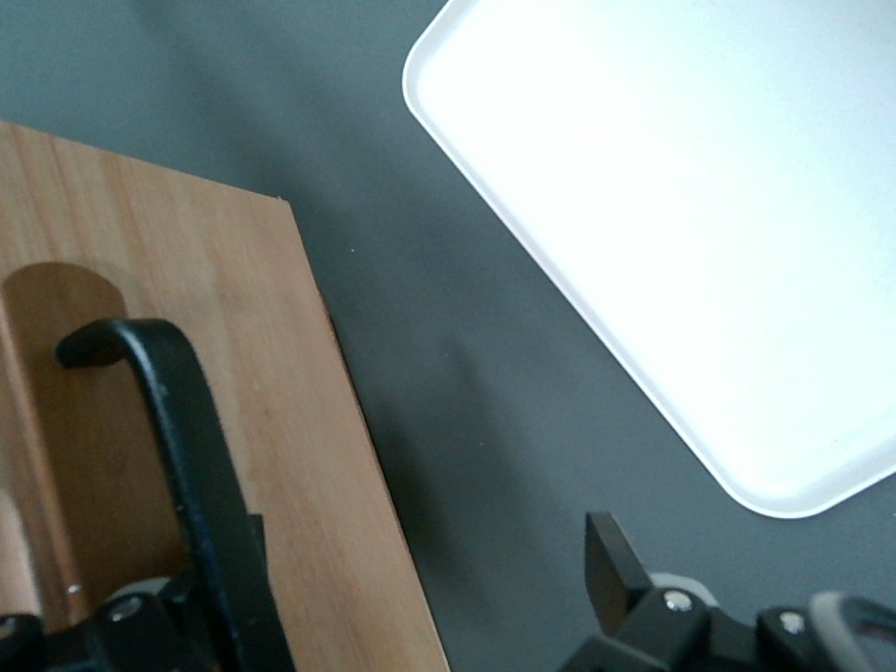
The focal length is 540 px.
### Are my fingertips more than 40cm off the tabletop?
nope

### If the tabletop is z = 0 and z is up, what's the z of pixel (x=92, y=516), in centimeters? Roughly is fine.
Its height is 27cm.

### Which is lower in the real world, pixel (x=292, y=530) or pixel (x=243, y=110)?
Pixel (x=243, y=110) is lower.

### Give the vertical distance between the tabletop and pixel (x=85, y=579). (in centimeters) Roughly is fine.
It's 27cm up.

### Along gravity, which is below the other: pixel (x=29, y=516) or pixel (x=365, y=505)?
It's pixel (x=365, y=505).

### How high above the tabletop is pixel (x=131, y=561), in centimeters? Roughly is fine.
It's 26cm up.

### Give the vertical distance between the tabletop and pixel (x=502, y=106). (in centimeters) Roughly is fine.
It's 0cm up.

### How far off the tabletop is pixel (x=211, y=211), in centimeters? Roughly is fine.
Its height is 18cm.

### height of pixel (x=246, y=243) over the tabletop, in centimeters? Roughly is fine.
It's 16cm up.

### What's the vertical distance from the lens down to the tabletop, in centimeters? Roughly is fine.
It's 35cm up.

